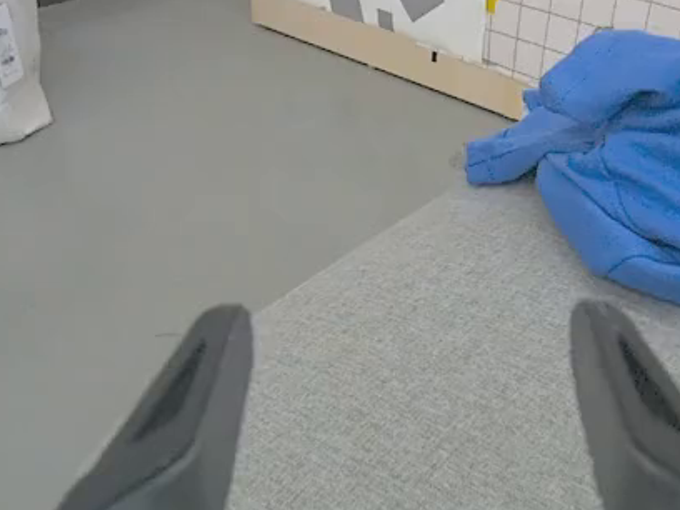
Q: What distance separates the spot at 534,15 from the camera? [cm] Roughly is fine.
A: 120
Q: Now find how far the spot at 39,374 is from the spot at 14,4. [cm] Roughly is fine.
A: 62
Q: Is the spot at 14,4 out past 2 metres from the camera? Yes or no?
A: No.
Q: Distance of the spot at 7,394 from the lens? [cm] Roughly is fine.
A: 86
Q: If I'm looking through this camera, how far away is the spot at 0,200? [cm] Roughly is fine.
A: 118
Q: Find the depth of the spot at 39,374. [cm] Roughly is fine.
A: 88
